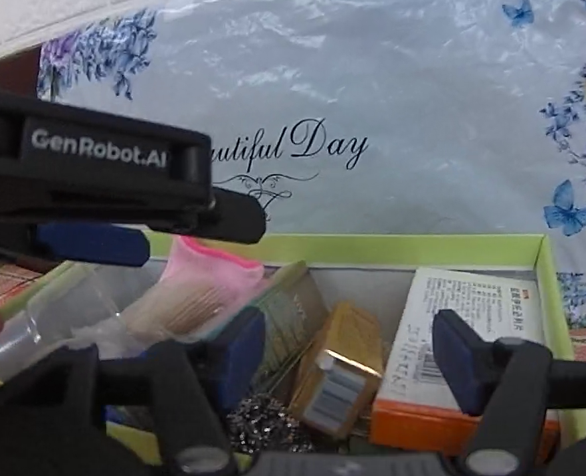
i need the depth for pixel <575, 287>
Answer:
Roughly 11 inches.
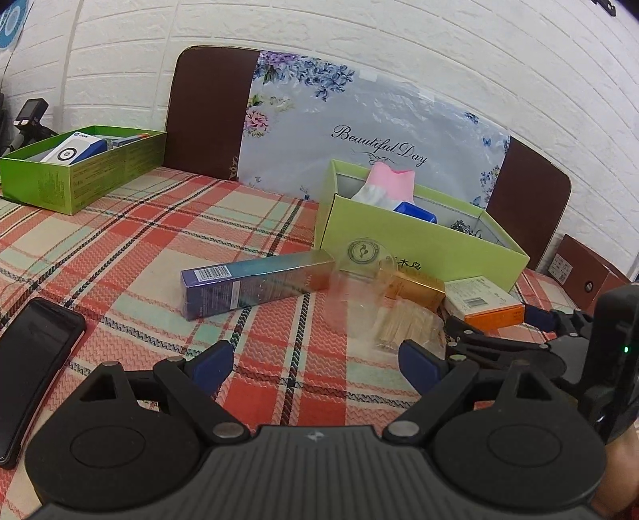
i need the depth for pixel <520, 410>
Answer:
Roughly 2 inches.
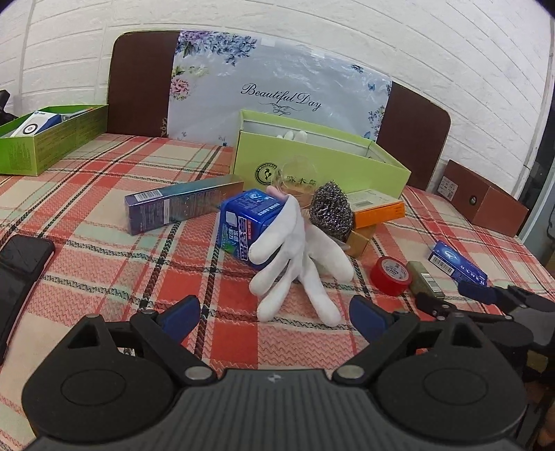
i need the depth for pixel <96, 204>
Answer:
Roughly 10 inches.
